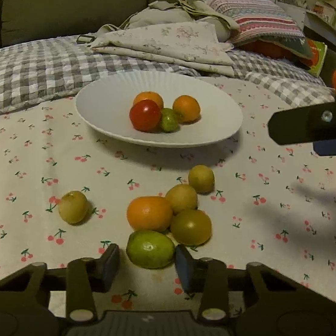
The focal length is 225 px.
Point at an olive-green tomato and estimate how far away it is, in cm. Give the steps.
Pixel: (190, 226)
Opposite edges: (170, 228), (212, 228)
Size in pixels = 212 - 170 = 42 px
Actual size ~ 3.4 cm
Depth = focal length * actual size / size in pixels = 225 * 3.4 / 42 = 18.2 cm
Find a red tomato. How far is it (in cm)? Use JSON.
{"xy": [145, 115], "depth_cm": 24.6}
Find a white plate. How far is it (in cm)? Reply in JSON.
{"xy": [102, 114], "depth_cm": 26.6}
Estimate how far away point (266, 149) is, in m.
0.27
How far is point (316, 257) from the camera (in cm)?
16.8
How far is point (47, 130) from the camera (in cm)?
27.1
